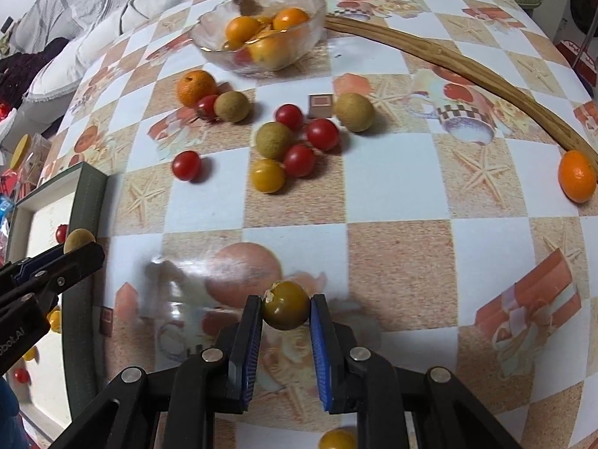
the red cherry tomato at (x=321, y=131) grip opening: 0.9 inches
the orange at (x=197, y=84) distance from the red cherry tomato at (x=321, y=131): 4.7 inches
the red cherry tomato at (x=321, y=131) depth estimate: 6.2 inches
